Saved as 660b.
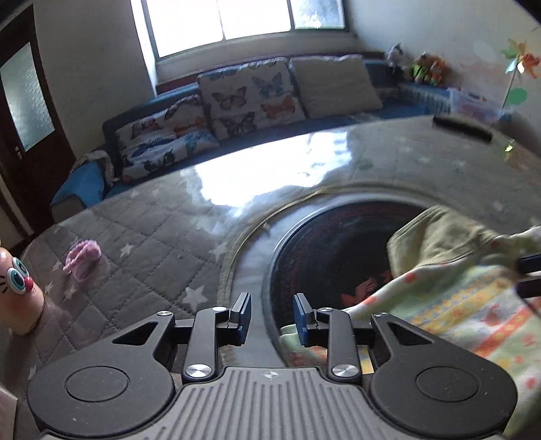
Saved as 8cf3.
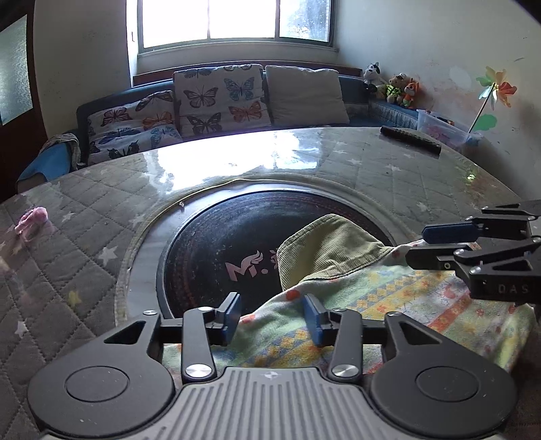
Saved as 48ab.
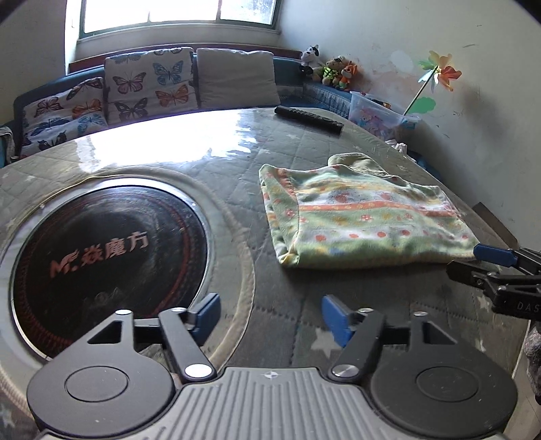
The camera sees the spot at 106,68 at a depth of 105.2 centimeters.
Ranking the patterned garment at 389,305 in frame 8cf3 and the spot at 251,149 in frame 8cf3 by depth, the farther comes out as the spot at 251,149 in frame 8cf3.
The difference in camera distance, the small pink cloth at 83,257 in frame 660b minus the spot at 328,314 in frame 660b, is 15.7 centimeters.
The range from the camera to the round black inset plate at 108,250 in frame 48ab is 21.0 centimeters.
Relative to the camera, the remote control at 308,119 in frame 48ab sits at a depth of 53.0 centimeters.
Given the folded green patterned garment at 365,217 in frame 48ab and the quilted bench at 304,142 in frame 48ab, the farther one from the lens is the quilted bench.
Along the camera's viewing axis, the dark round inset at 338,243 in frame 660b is 24.3 centimeters out.
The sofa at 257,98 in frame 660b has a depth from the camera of 143.3 centimeters.
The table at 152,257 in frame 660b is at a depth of 26.6 centimeters.
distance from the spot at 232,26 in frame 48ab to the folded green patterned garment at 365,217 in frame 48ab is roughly 270.0 centimeters
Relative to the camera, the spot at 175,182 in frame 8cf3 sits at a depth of 33.4 centimeters.
